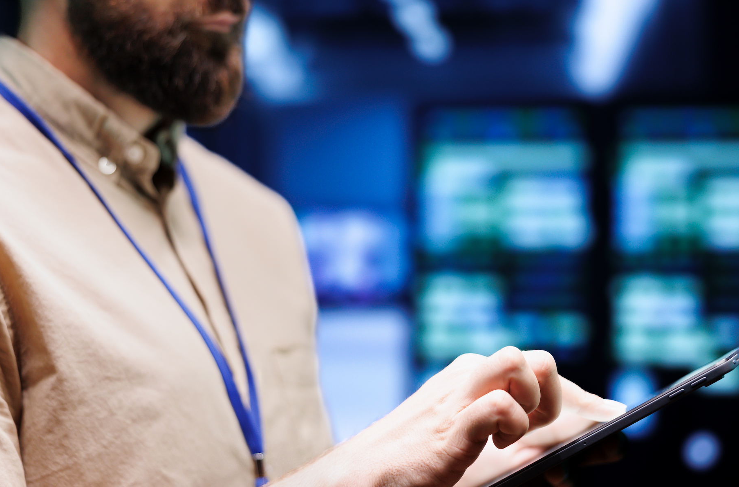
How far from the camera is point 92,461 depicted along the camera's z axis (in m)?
0.66

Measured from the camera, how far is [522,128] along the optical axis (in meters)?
2.33

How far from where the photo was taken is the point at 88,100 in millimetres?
811

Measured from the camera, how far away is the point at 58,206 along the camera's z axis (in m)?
0.75

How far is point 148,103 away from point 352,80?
7.73ft

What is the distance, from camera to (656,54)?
9.26 ft

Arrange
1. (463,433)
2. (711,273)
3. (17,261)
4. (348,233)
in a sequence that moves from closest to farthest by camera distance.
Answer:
1. (463,433)
2. (17,261)
3. (711,273)
4. (348,233)

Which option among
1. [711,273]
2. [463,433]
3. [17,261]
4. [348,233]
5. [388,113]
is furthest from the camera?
[388,113]

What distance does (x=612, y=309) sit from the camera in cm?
226

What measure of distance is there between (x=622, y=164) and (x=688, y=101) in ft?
0.98

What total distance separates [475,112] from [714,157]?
79 cm

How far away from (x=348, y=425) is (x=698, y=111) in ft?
5.67

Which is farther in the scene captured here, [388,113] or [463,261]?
[388,113]

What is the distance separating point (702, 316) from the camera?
2.22 metres

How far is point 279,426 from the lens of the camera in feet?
2.85

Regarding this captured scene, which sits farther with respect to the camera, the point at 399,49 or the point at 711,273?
the point at 399,49

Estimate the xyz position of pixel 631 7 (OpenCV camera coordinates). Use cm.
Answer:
(108, -97, 284)

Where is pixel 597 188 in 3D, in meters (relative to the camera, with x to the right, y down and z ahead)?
(0.75, -0.18, 2.28)

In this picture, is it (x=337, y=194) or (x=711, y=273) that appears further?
(x=337, y=194)

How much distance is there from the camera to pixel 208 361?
0.77 m

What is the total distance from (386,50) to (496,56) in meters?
0.48

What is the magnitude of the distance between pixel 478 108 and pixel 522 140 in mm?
184

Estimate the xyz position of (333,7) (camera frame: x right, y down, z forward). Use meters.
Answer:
(-0.15, -0.99, 2.92)
